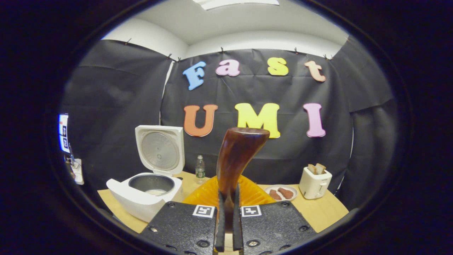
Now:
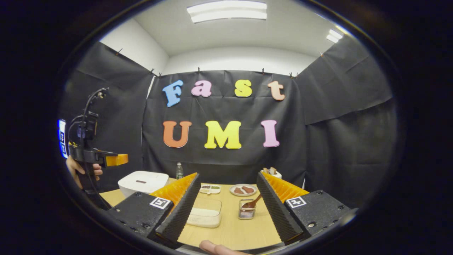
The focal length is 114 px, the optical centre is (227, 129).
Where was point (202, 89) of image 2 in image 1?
[228, 68]
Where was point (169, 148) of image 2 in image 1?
[190, 137]
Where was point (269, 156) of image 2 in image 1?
[311, 149]
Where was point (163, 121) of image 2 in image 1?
[184, 106]
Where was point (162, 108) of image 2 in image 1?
[183, 93]
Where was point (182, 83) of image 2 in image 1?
[204, 64]
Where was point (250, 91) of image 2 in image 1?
[286, 69]
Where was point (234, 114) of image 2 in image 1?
[270, 95]
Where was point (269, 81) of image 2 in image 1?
[305, 60]
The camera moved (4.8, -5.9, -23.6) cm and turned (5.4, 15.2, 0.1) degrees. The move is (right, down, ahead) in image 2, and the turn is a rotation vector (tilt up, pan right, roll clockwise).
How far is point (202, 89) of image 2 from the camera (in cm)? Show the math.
Same point in image 1: (228, 68)
Lens distortion: too large to triangulate
Depth ≈ 125.0 cm
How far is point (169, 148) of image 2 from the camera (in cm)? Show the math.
Same point in image 1: (190, 137)
Lens distortion: too large to triangulate
Depth ≈ 106.4 cm
